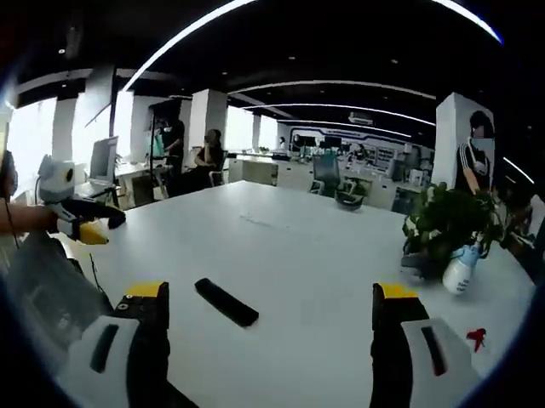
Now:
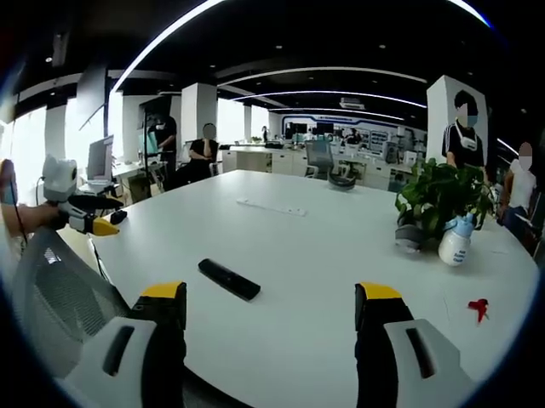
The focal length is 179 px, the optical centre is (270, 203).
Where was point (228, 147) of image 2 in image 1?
[235, 155]
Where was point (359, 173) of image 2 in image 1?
[364, 190]
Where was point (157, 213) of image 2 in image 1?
[157, 222]
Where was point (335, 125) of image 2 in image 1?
[343, 140]
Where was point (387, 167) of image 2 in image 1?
[392, 185]
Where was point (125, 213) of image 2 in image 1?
[124, 218]
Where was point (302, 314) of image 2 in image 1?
[300, 345]
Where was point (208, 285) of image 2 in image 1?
[204, 306]
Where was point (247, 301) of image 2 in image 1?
[244, 328]
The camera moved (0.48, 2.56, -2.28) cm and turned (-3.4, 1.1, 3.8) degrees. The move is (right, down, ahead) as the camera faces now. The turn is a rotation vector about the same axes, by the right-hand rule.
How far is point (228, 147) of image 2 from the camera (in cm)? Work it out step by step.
Same point in image 1: (235, 155)
Lens distortion: small
Corrected for the turn = (235, 155) rotated by (3.4, -1.1, -3.8) degrees = (227, 146)
Shift in x = 227 - 228 = -1 px, too small to triangulate
Estimated depth ≈ 358.7 cm
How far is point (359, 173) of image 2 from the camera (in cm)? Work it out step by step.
Same point in image 1: (364, 190)
Lens distortion: too large to triangulate
Estimated depth ≈ 251.5 cm
